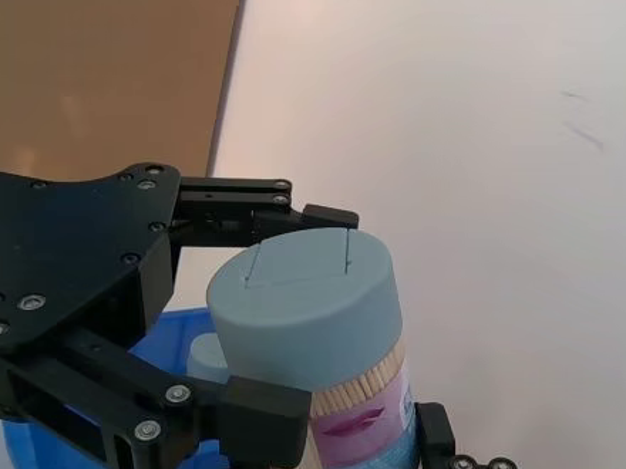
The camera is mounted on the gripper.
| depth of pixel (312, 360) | 11.4 centimetres |
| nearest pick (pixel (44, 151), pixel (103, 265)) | pixel (103, 265) |
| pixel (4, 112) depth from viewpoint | 70.9 centimetres |
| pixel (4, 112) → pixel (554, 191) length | 64.5 centimetres |
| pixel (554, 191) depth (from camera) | 43.1 centimetres |
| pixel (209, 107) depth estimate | 84.7 centimetres |
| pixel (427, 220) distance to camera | 54.0 centimetres |
